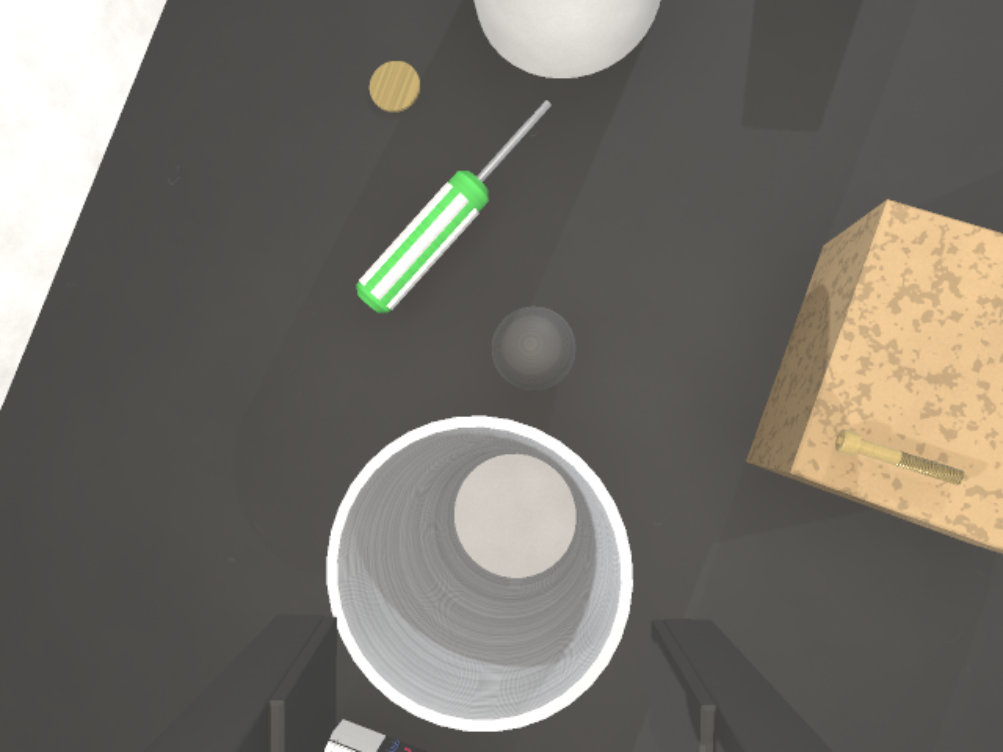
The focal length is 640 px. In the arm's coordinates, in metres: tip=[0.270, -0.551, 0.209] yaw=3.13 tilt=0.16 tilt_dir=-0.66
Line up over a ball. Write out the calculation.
Ball: at (533, 348)
Where the gripper would land: (546, 520)
Error right in the image ≈ -0.004 m
Error up in the image ≈ 0.069 m
Image right, in the arm's axes = (cos(yaw), sin(yaw)) = (cos(3.13), sin(3.13)) = (-1.000, 0.012)
Image up, in the arm's axes = (-sin(yaw), cos(yaw)) = (-0.012, -1.000)
Move = error right × image right + error up × image up = -0.004 × (-1.000, 0.012) + 0.069 × (-0.012, -1.000) = (0.003, -0.069) m
Goal = tip + move = (0.270, -0.551) + (0.003, -0.069) = (0.273, -0.620) m
Length of the move = √(0.003² + (-0.069)²) = 0.069 m
Lined up to begin with (within 0.02 m)? 0.069 ≥ 0.02, so no
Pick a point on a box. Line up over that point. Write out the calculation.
Box: at (898, 372)
Where the gripper would land: (546, 520)
Error right in the image ≈ 0.115 m
Error up in the image ≈ 0.058 m
Image right, in the arm's axes = (cos(yaw), sin(yaw)) = (cos(3.13), sin(3.13)) = (-1.000, 0.012)
Image up, in the arm's axes = (-sin(yaw), cos(yaw)) = (-0.012, -1.000)
Move = error right × image right + error up × image up = 0.115 × (-1.000, 0.012) + 0.058 × (-0.012, -1.000) = (-0.116, -0.057) m
Goal = tip + move = (0.270, -0.551) + (-0.116, -0.057) = (0.154, -0.608) m
Length of the move = √((-0.116)² + (-0.057)²) = 0.129 m
Lined up to begin with (within 0.02 m)? 0.129 ≥ 0.02, so no
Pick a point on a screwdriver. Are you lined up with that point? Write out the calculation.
Screwdriver: at (431, 231)
Where the gripper would land: (546, 520)
Error right in the image ≈ -0.047 m
Error up in the image ≈ 0.119 m
Image right, in the arm's axes = (cos(yaw), sin(yaw)) = (cos(3.13), sin(3.13)) = (-1.000, 0.012)
Image up, in the arm's axes = (-sin(yaw), cos(yaw)) = (-0.012, -1.000)
Move = error right × image right + error up × image up = -0.047 × (-1.000, 0.012) + 0.119 × (-0.012, -1.000) = (0.046, -0.120) m
Goal = tip + move = (0.270, -0.551) + (0.046, -0.120) = (0.316, -0.671) m
Length of the move = √(0.046² + (-0.120)²) = 0.129 m
Lined up (within 0.02 m)? 0.129 ≥ 0.02, so no
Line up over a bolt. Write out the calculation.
Bolt: at (898, 458)
Where the gripper would land: (546, 520)
Error right in the image ≈ 0.112 m
Error up in the image ≈ 0.031 m
Image right, in the arm's axes = (cos(yaw), sin(yaw)) = (cos(3.13), sin(3.13)) = (-1.000, 0.012)
Image up, in the arm's axes = (-sin(yaw), cos(yaw)) = (-0.012, -1.000)
Move = error right × image right + error up × image up = 0.112 × (-1.000, 0.012) + 0.031 × (-0.012, -1.000) = (-0.112, -0.030) m
Goal = tip + move = (0.270, -0.551) + (-0.112, -0.030) = (0.158, -0.581) m
Length of the move = √((-0.112)² + (-0.030)²) = 0.116 m
Lined up to begin with (within 0.02 m)? 0.116 ≥ 0.02, so no
